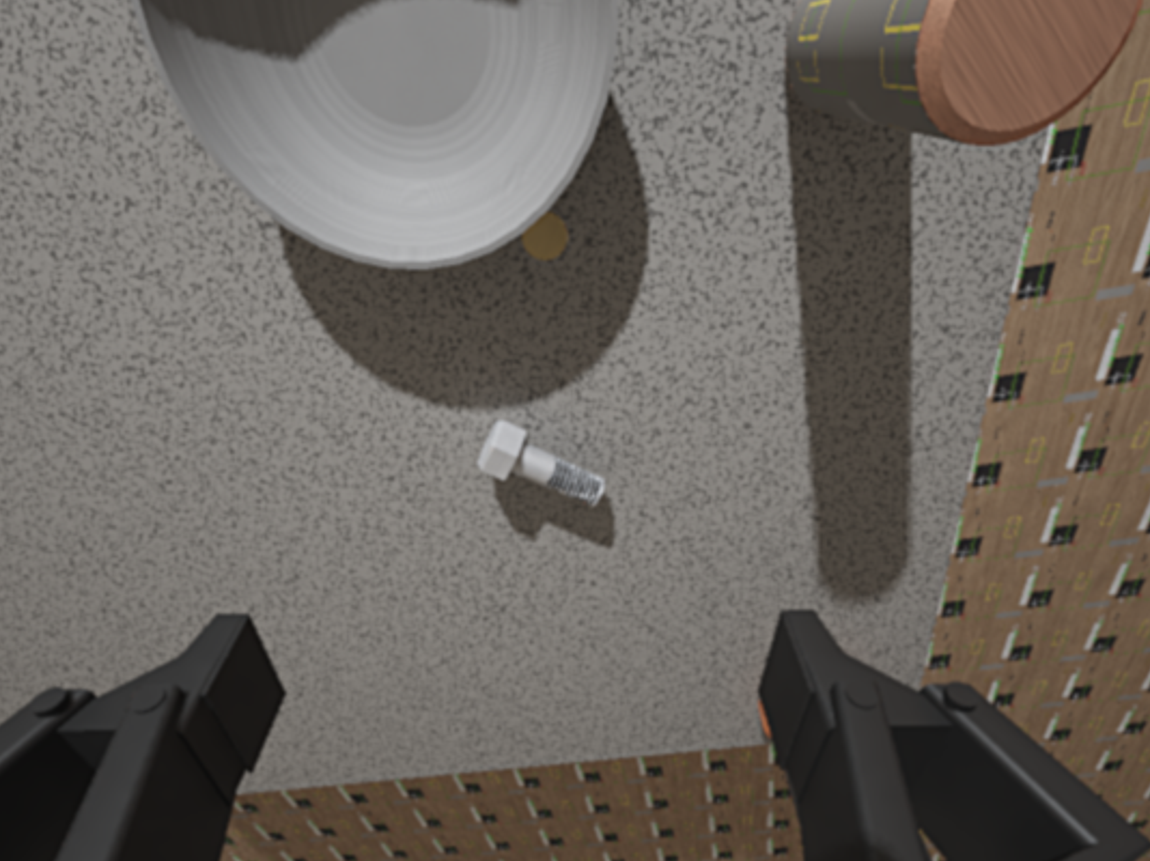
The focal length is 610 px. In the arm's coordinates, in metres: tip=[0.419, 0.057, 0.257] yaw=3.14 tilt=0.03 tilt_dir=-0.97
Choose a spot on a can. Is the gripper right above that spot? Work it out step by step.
Can: at (955, 59)
Where the gripper would land: (556, 279)
Gap right in the image ≈ 0.107 m
Gap up in the image ≈ 0.091 m
Image right, in the arm's axes = (cos(yaw), sin(yaw)) = (cos(3.14), sin(3.14)) = (-1.000, 0.002)
Image up, in the arm's axes = (-sin(yaw), cos(yaw)) = (-0.002, -1.000)
Move = gap right × image right + gap up × image up = 0.107 × (-1.000, 0.002) + 0.091 × (-0.002, -1.000) = (-0.107, -0.091) m
New position = tip + move = (0.419, 0.057) + (-0.107, -0.091) = (0.312, -0.034) m
Length of the move = √((-0.107)² + (-0.091)²) = 0.140 m
Lined up (within 0.02 m)? 0.140 ≥ 0.02, so no
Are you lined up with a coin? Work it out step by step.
Coin: at (545, 237)
Where the gripper would land: (556, 279)
Gap right in the image ≈ -0.004 m
Gap up in the image ≈ 0.021 m
Image right, in the arm's axes = (cos(yaw), sin(yaw)) = (cos(3.14), sin(3.14)) = (-1.000, 0.002)
Image up, in the arm's axes = (-sin(yaw), cos(yaw)) = (-0.002, -1.000)
Move = gap right × image right + gap up × image up = -0.004 × (-1.000, 0.002) + 0.021 × (-0.002, -1.000) = (0.004, -0.021) m
New position = tip + move = (0.419, 0.057) + (0.004, -0.021) = (0.423, 0.036) m
Length of the move = √(0.004² + (-0.021)²) = 0.021 m
Lined up (within 0.02 m)? 0.021 ≥ 0.02, so no
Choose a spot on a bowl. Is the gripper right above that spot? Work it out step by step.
Bowl: at (390, 108)
Where the gripper would land: (556, 279)
Gap right in the image ≈ -0.071 m
Gap up in the image ≈ 0.075 m
Image right, in the arm's axes = (cos(yaw), sin(yaw)) = (cos(3.14), sin(3.14)) = (-1.000, 0.002)
Image up, in the arm's axes = (-sin(yaw), cos(yaw)) = (-0.002, -1.000)
Move = gap right × image right + gap up × image up = -0.071 × (-1.000, 0.002) + 0.075 × (-0.002, -1.000) = (0.071, -0.075) m
New position = tip + move = (0.419, 0.057) + (0.071, -0.075) = (0.490, -0.018) m
Length of the move = √(0.071² + (-0.075)²) = 0.103 m
Lined up (within 0.02 m)? 0.103 ≥ 0.02, so no
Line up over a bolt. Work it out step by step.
Bolt: at (537, 466)
Where the gripper would land: (556, 279)
Gap right in the image ≈ -0.012 m
Gap up in the image ≈ -0.099 m
Image right, in the arm's axes = (cos(yaw), sin(yaw)) = (cos(3.14), sin(3.14)) = (-1.000, 0.002)
Image up, in the arm's axes = (-sin(yaw), cos(yaw)) = (-0.002, -1.000)
Move = gap right × image right + gap up × image up = -0.012 × (-1.000, 0.002) + (-0.099) × (-0.002, -1.000) = (0.012, 0.099) m
New position = tip + move = (0.419, 0.057) + (0.012, 0.099) = (0.431, 0.156) m
Length of the move = √(0.012² + 0.099²) = 0.100 m
Already lined up (within 0.02 m)? 0.100 ≥ 0.02, so no
